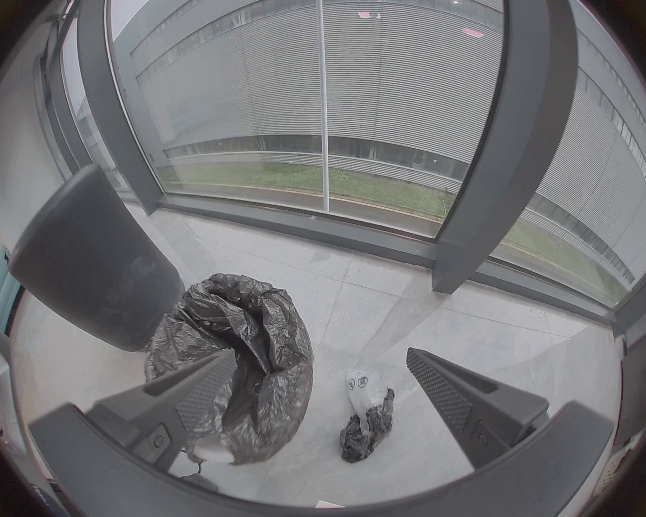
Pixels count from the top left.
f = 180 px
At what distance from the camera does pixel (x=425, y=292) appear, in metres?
0.497 m.

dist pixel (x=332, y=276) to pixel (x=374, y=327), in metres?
0.187 m.

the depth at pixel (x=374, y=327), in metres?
0.439 m.

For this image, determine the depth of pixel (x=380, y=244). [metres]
0.556 m.

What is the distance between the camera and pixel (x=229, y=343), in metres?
0.236 m.

